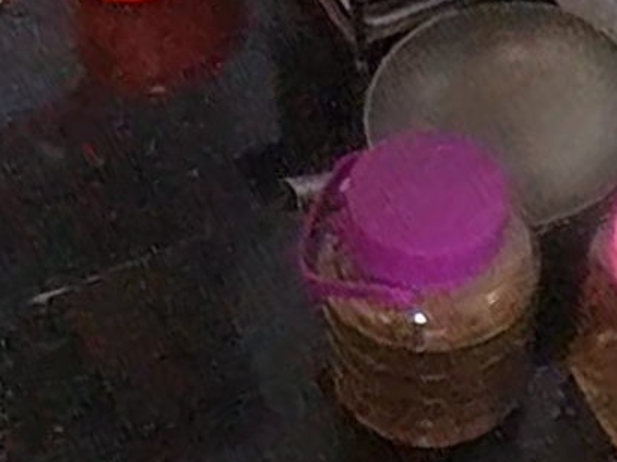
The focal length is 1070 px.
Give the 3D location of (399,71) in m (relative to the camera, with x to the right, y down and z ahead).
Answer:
(0.071, -0.126, 0.842)

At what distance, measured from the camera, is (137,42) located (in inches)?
48.33

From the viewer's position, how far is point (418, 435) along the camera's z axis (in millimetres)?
715

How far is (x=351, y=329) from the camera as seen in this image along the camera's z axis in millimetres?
658

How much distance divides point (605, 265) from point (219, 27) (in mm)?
729

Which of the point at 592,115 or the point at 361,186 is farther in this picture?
the point at 592,115

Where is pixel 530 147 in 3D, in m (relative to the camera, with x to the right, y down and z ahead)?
(0.176, -0.066, 0.848)

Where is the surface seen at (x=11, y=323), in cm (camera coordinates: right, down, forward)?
(-24.0, 7.5, 86.0)

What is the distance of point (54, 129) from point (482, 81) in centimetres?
51.0

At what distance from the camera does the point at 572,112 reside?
84.9 centimetres

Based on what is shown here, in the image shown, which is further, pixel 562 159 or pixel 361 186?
pixel 562 159

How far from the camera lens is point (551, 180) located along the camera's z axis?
0.847 metres

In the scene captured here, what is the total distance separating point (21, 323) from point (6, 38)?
431 millimetres

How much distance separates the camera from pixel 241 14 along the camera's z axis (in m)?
1.249

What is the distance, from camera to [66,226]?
0.882m

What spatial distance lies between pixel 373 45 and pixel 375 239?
0.389m

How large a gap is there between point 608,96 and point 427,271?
31.0cm

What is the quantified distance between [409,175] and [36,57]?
0.687 m

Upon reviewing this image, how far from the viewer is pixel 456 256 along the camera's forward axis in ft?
2.019

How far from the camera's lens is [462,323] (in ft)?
2.087
